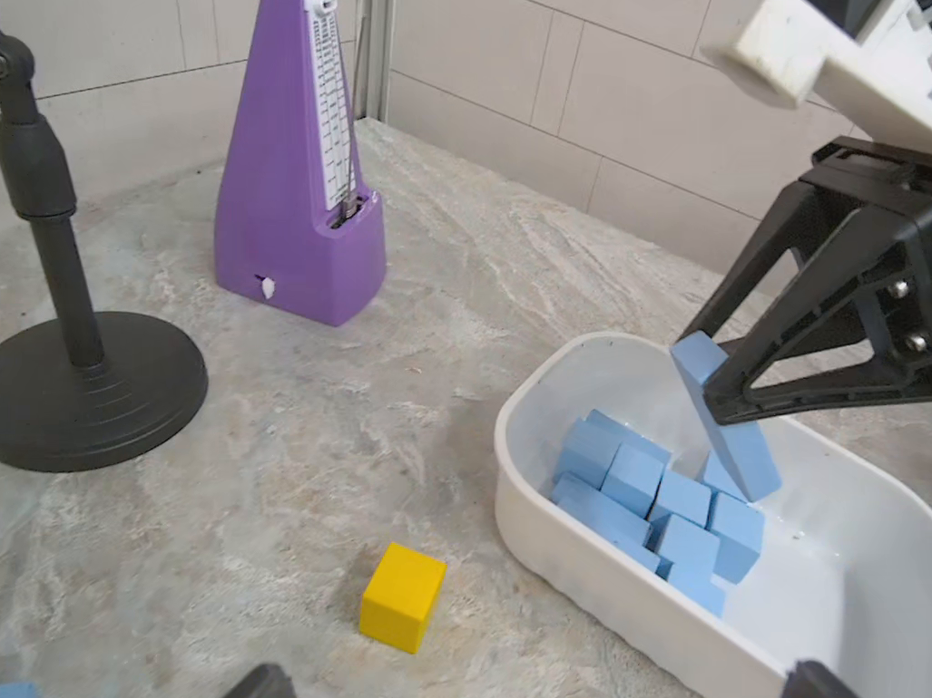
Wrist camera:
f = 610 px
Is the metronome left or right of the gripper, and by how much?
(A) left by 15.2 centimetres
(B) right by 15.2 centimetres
A
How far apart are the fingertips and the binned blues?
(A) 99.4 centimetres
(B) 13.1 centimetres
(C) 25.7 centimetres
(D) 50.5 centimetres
C
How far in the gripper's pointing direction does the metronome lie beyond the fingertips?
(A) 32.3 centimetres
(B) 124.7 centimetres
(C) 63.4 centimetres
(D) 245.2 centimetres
A
